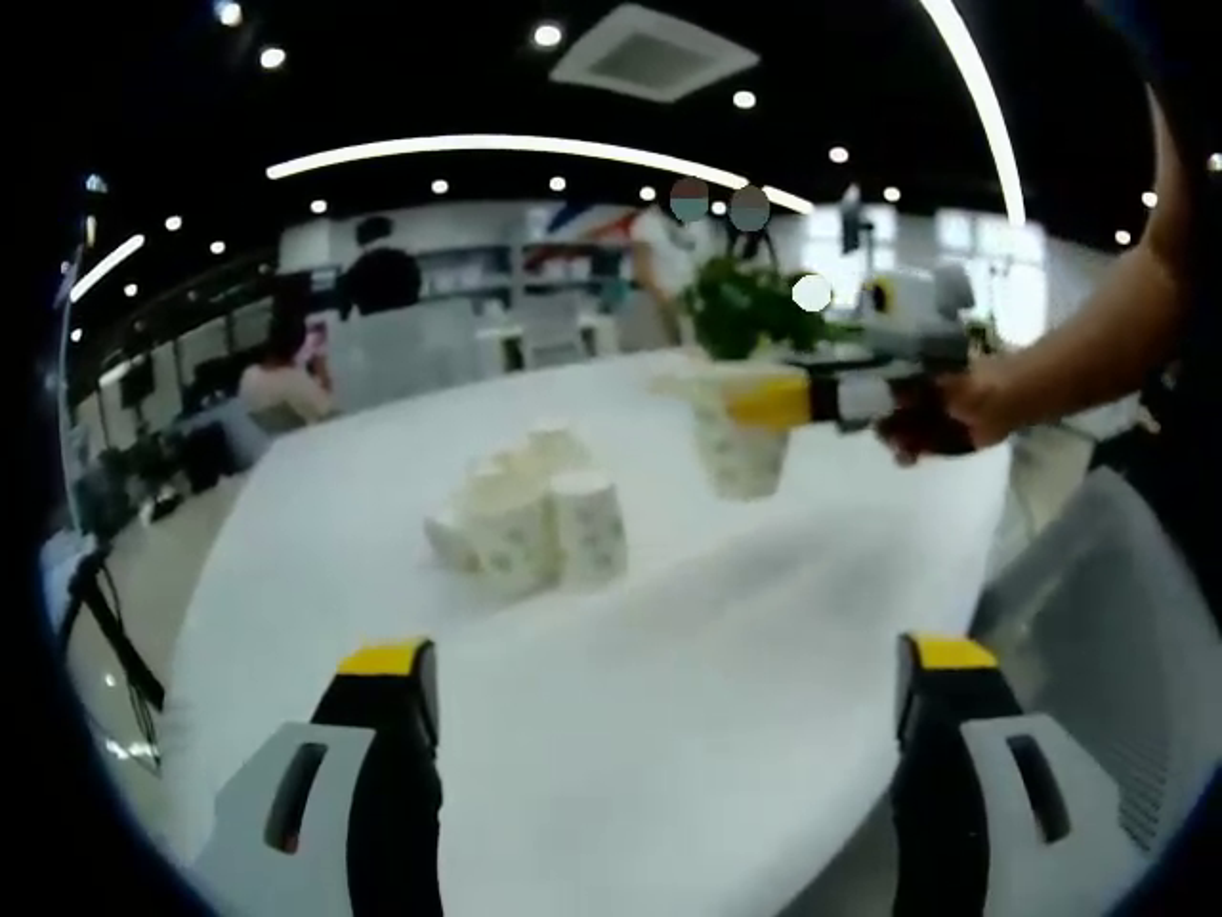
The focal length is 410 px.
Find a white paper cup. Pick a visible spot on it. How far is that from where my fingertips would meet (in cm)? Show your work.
Where the fingertips would meet: pixel (643, 626), depth ~ 12.4 cm
White paper cup: pixel (592, 539), depth ~ 29.5 cm
Ahead = object depth - fingertip depth = 29.5 - 12.4 = 17.1 cm
Right of the fingertips ~ -4.0 cm
Down from the fingertips ~ 0.1 cm
Straight-line distance = sqrt(ahead**2 + right**2 + down**2) = sqrt(17.1**2 + (-4.0)**2 + 0.1**2) = 17.6 cm
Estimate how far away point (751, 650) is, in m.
0.248
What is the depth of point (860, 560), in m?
0.328
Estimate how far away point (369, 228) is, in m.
3.038
